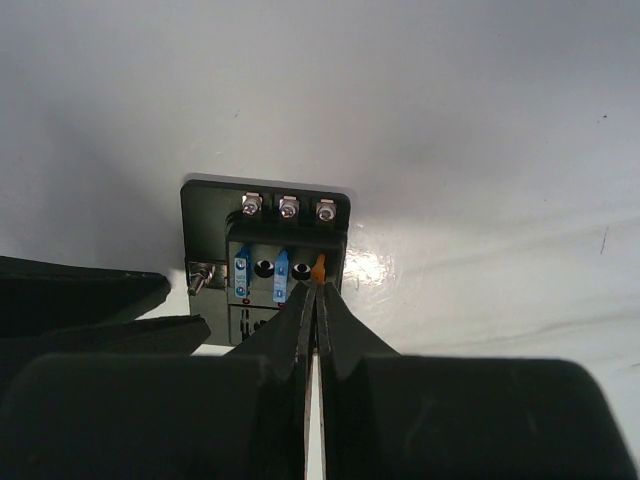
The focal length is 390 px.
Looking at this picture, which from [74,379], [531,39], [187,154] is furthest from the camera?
[187,154]

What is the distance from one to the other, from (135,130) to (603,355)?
25.0 centimetres

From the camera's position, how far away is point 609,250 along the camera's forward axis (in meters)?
0.175

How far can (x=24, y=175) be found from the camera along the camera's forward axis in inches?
6.56

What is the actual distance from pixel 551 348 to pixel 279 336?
0.572 ft

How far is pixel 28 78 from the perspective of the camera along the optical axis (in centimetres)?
14.8

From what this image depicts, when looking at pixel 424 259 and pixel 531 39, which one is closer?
pixel 531 39

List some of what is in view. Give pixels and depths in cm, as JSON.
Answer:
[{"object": "fuse box", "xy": [264, 215], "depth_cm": 16.5}, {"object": "orange fuse", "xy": [320, 266], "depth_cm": 15.6}]

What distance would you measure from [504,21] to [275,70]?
82 mm

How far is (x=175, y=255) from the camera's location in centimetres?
18.3

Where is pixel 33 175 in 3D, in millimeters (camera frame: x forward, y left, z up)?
(166, 124, 29)

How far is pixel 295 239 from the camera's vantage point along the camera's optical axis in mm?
155

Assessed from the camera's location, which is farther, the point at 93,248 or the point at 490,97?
the point at 93,248

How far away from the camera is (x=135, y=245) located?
181 millimetres

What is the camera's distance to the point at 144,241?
0.180 m

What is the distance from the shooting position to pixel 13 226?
0.178m

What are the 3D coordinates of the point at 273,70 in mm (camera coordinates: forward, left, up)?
(144, 18, 63)

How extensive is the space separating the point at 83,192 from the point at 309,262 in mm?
104
